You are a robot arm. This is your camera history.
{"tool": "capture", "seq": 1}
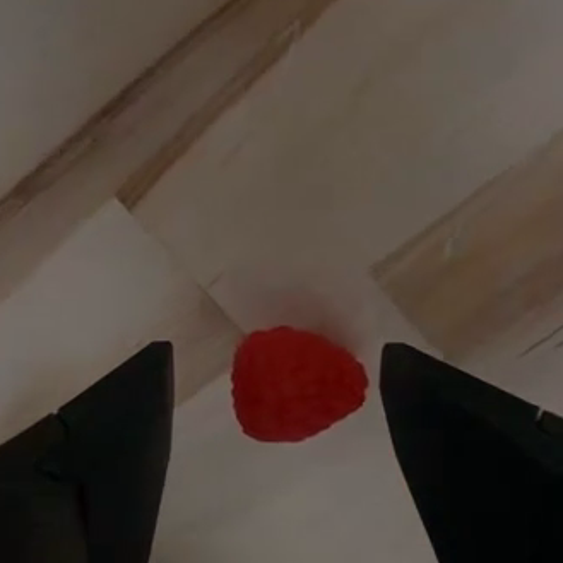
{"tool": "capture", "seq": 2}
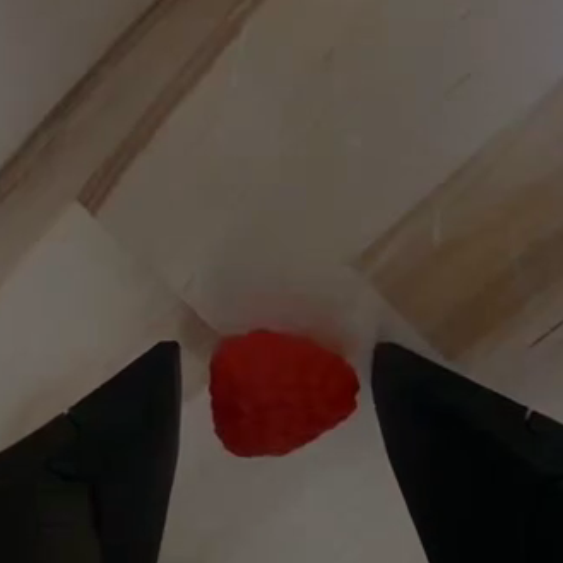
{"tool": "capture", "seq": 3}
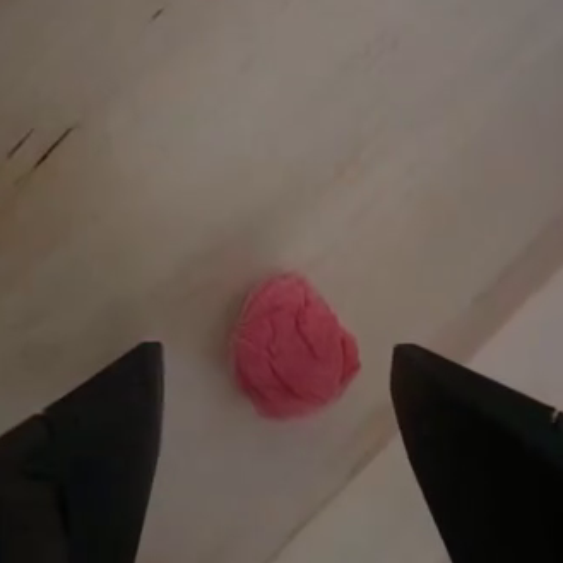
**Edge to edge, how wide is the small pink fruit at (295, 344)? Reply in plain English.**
28 millimeters

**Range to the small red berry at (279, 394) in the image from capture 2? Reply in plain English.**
Maybe 96 millimeters.

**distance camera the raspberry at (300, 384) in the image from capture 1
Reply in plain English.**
The depth is 105 millimeters.

